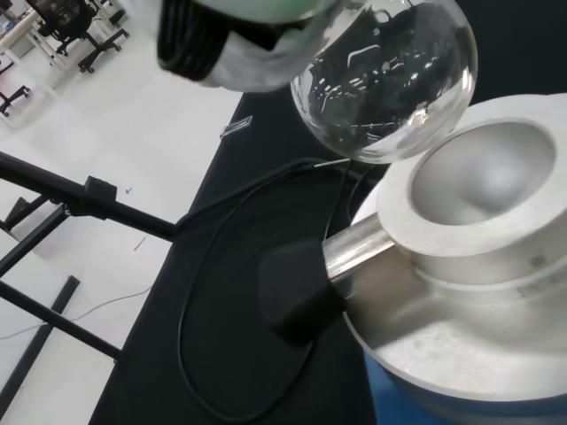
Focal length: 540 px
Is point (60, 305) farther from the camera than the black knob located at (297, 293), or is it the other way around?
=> point (60, 305)
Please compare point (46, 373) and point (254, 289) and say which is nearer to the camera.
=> point (254, 289)
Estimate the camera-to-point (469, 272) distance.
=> roughly 0.18 metres
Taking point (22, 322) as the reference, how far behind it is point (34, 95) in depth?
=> roughly 3.76 metres
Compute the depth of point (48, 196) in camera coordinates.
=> roughly 0.53 metres
